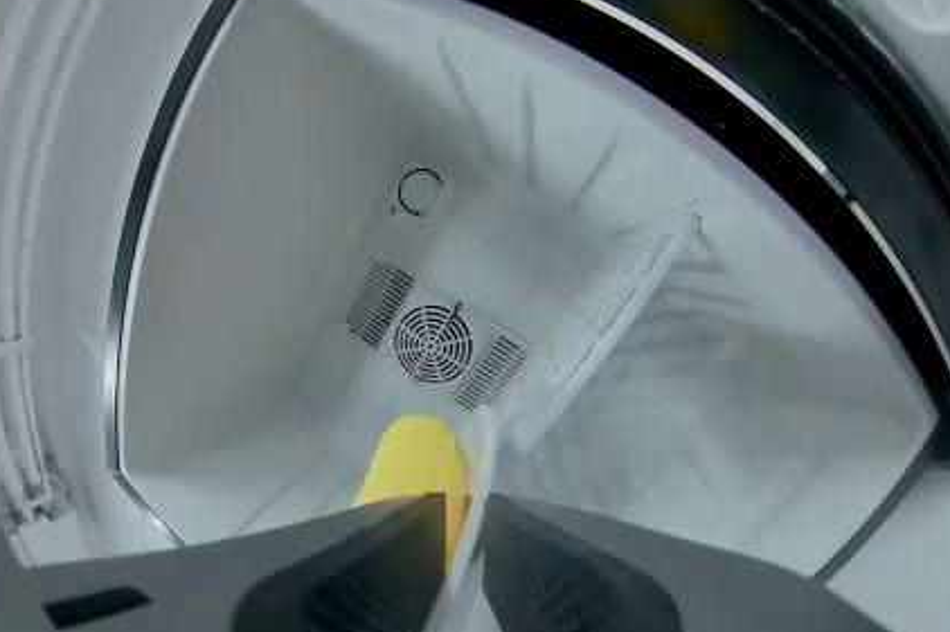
[request] the round fan grille how wide
[reply] 79 millimeters
[request] What's the camera's distance to the round fan grille?
[reply] 336 millimeters
